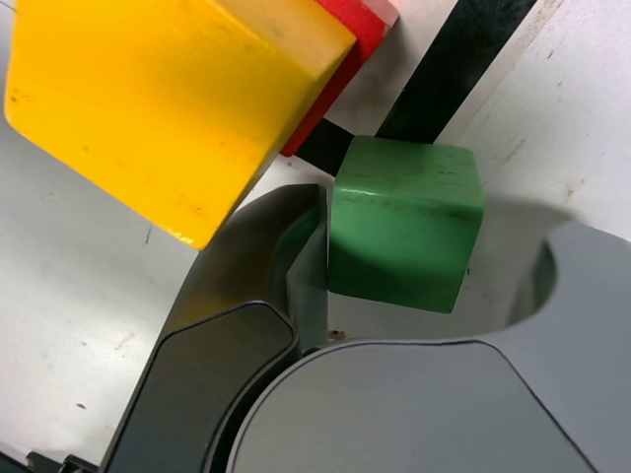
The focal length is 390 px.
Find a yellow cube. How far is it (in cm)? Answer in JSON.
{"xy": [169, 99], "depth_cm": 5.6}
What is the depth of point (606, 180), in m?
0.12
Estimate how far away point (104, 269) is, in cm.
21.0
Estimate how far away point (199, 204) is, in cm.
6.5
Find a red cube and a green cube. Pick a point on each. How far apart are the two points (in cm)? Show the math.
Red cube: pixel (360, 30), depth ≈ 7.9 cm
Green cube: pixel (404, 227), depth ≈ 9.7 cm
Offset across the image ≈ 4.2 cm
Depth offset = 9.7 - 7.9 = 1.8 cm
Total distance = √(offset across the image² + depth offset²) = √(4.2² + 1.8²) = 4.6 cm
